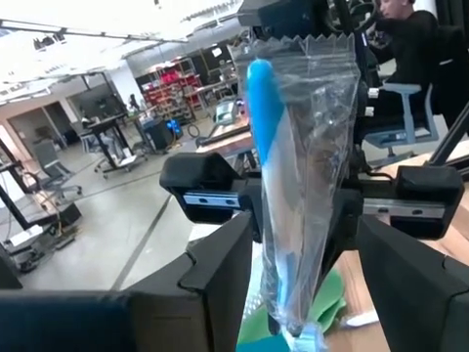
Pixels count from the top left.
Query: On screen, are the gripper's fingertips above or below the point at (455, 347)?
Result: above
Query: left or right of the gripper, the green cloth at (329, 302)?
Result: right
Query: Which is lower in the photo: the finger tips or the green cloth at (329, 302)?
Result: the green cloth at (329, 302)
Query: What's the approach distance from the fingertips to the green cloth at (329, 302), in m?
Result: 0.276 m
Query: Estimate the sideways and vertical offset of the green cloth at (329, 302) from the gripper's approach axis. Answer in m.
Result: right: 0.064 m, then down: 0.272 m
